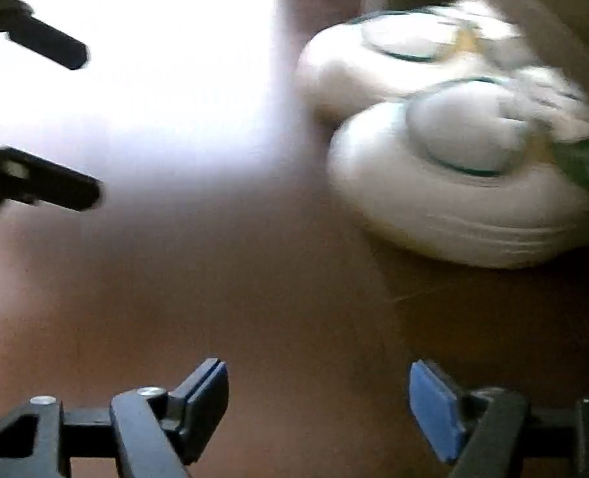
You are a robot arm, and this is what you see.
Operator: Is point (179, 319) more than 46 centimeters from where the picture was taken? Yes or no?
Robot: No.
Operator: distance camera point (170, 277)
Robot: Approx. 26.5 centimeters.
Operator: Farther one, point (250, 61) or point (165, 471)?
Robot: Point (250, 61).
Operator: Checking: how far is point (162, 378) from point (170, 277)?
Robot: Approx. 5.9 centimeters.
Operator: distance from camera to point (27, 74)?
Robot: Approx. 38.2 centimeters.
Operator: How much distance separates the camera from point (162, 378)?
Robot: Approx. 23.1 centimeters.
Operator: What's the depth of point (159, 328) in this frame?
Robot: Approx. 24.7 centimeters.
